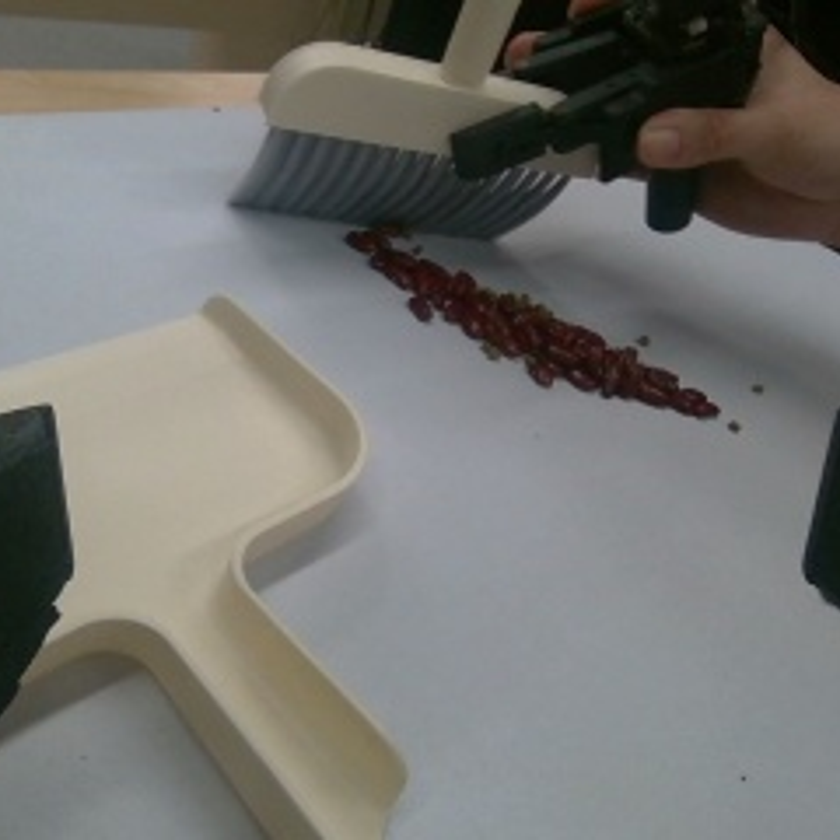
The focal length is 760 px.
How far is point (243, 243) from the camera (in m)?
0.345
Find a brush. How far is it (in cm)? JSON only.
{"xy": [369, 106], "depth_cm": 30.9}
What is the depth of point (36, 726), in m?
0.166
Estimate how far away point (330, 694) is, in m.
0.174
